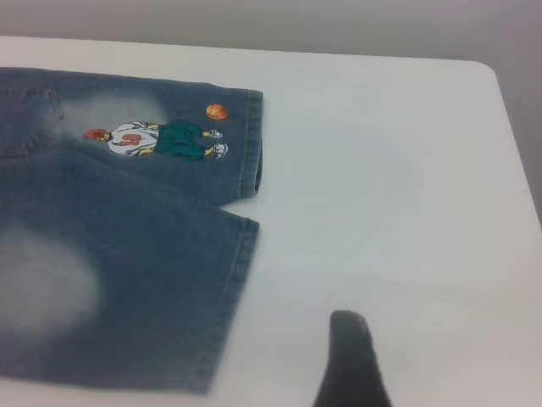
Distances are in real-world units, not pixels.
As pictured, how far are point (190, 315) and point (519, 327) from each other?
0.30 meters

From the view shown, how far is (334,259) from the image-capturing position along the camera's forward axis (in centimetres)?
52.0

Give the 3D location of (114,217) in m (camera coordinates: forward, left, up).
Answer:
(0.544, 0.160, -0.010)

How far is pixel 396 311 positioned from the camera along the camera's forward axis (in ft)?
1.59

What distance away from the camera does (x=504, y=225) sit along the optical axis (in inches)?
21.46

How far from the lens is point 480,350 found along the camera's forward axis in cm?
46.0

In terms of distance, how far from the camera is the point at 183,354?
0.46m

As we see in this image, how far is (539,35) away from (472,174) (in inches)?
11.87

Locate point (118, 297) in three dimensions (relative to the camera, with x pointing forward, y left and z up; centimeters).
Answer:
(48.7, 14.0, -8.4)

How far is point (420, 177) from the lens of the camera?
58.9 centimetres

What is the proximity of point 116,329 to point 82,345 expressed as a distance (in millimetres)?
31

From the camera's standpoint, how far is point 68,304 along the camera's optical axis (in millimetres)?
481

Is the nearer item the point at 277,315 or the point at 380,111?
the point at 277,315

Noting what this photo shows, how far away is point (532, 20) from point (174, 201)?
56.3 cm

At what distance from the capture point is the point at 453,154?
2.004ft

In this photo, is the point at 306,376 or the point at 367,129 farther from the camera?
the point at 367,129

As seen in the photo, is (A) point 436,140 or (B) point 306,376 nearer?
(B) point 306,376

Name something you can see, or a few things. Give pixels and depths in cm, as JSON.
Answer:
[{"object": "leg", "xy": [111, 289], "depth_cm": 49.2}]
